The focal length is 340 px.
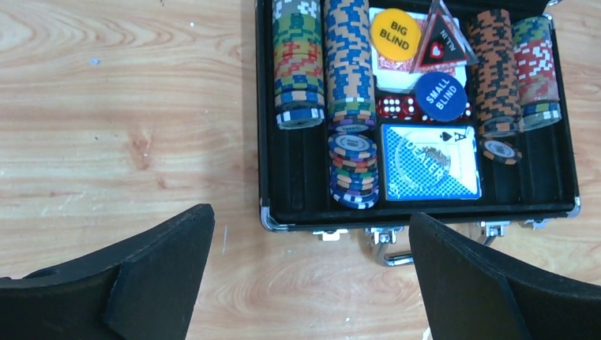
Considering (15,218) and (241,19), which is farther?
(241,19)

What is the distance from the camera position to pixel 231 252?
27.5 centimetres

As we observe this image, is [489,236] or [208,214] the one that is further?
[489,236]

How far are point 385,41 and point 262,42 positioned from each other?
107 mm

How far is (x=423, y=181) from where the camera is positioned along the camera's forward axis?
0.29 m

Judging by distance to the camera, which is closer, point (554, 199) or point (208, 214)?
point (208, 214)

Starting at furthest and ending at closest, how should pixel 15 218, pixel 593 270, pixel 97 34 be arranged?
pixel 593 270 → pixel 97 34 → pixel 15 218

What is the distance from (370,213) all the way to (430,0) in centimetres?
20.5

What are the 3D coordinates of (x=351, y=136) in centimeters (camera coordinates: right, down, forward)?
(4.3, -2.8, 28.9)

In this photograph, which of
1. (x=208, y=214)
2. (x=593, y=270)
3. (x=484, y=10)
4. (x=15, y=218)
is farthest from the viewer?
(x=593, y=270)

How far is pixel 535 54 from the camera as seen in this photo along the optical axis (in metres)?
0.31

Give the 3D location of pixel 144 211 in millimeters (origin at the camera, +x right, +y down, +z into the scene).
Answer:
(-121, 32, 268)

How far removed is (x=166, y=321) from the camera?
0.10 m

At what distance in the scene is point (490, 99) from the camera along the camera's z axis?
0.30 meters

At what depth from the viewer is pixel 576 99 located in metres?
0.37

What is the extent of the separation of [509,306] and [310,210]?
0.21 m

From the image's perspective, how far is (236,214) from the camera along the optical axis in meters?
0.28

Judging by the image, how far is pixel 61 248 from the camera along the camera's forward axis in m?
0.25

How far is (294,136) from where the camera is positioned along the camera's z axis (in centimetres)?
29.1

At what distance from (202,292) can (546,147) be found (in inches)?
13.61

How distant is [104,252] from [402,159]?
23.9 centimetres

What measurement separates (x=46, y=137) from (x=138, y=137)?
0.07 meters

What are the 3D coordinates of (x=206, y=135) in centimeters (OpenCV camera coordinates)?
(-7.8, -2.9, 28.6)
